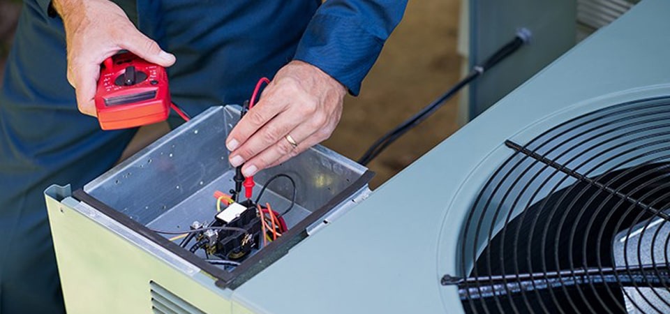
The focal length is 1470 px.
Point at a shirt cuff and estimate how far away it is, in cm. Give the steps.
Location: (340, 49)
Edges: (305, 31), (371, 65)
Size in the image = √((371 − 305)² + (65 − 31)²) = 74 px
True size ≈ 9.5 cm
Depth = focal length × true size ÷ size in the image = 1470 × 9.5 ÷ 74 = 188.7 cm
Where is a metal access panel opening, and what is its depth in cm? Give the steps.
Location: (207, 171)
Edges: (75, 192), (368, 192)
Size in the image = 368 − 75 = 293 px
True size ≈ 35.7 cm
Depth = focal length × true size ÷ size in the image = 1470 × 35.7 ÷ 293 = 179.1 cm
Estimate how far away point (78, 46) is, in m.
1.84
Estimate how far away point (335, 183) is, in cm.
177.4
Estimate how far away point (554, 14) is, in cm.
249.2
